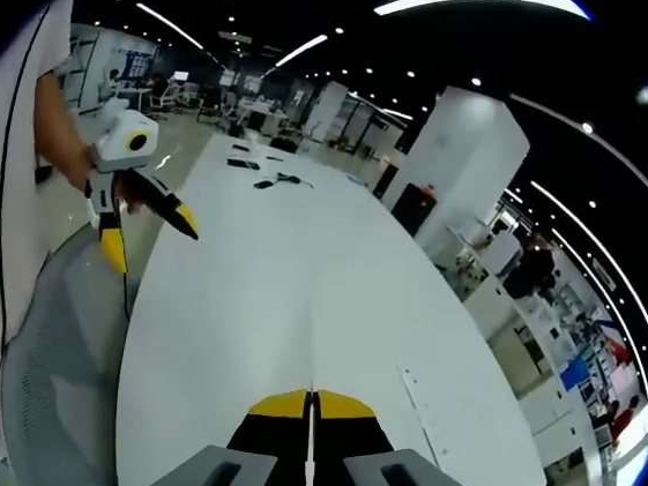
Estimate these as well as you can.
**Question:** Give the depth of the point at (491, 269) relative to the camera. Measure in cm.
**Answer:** 210.9 cm.

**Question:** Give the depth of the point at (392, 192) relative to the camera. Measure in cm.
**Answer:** 348.0 cm.

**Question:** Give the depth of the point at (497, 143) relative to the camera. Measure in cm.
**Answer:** 234.4 cm.

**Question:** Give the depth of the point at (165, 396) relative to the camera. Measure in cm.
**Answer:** 24.9 cm.

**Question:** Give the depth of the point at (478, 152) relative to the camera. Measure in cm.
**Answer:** 238.2 cm.

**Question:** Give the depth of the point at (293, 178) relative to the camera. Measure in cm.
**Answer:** 123.8 cm.

